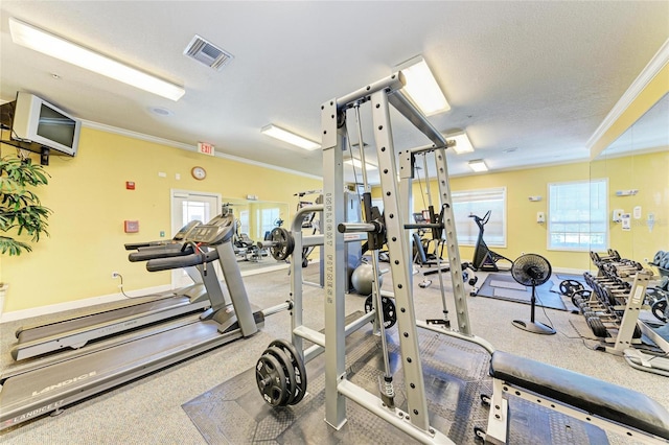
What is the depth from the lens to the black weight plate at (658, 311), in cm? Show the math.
Edges: (662, 298), (662, 321)
Actual size across the view ≈ 25.9 cm
Size in pixels = 321 − 298 = 23 px
Focal length ≈ 230 px
Distance from the camera = focal length × actual size ÷ size in pixels = 230 × 25.9 ÷ 23 = 259.0 cm
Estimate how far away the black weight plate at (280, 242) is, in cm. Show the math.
Edges: (280, 227), (280, 260)
Actual size across the view ≈ 25.4 cm
Size in pixels = 260 − 227 = 33 px
Distance from the camera = focal length × actual size ÷ size in pixels = 230 × 25.4 ÷ 33 = 177.0 cm
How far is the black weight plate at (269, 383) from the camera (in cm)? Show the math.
Edges: (265, 354), (276, 407)
Actual size across the view ≈ 36.3 cm
Size in pixels = √((276 − 265)² + (407 − 354)²) = 54 px
Distance from the camera = focal length × actual size ÷ size in pixels = 230 × 36.3 ÷ 54 = 154.6 cm
